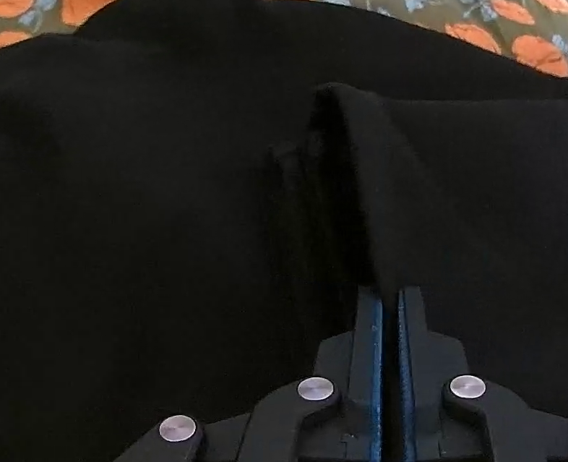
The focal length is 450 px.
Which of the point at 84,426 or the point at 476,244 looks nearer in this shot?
the point at 84,426

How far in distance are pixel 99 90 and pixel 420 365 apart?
0.15 m

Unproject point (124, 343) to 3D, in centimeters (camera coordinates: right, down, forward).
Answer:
(-5.2, 3.6, 13.4)

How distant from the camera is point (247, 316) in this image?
0.14 m

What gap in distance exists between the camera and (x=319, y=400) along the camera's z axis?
0.08 meters

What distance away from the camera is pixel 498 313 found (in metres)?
0.14

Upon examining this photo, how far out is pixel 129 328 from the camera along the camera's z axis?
0.14 metres

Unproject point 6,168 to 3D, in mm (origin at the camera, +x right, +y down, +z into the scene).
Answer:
(-109, -20, 147)

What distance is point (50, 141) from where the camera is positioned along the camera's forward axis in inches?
5.93

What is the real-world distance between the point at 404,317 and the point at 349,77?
11.5 centimetres

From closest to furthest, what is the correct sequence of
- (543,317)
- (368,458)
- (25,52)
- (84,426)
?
(368,458), (84,426), (543,317), (25,52)

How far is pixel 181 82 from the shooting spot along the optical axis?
0.17 metres

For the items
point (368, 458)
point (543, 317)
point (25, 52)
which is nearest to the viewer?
point (368, 458)

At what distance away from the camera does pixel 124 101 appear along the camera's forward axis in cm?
16.4

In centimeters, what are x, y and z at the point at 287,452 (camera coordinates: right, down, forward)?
(-0.1, 3.6, 6.7)

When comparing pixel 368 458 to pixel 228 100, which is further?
pixel 228 100

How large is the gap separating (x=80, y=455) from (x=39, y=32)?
20.0 cm

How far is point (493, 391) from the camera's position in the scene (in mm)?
74

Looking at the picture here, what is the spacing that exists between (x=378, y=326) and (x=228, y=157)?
87mm

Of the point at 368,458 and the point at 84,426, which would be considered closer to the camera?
the point at 368,458

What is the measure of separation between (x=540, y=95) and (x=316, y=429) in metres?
0.19

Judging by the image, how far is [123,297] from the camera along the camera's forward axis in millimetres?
138

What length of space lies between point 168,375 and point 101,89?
11.1cm
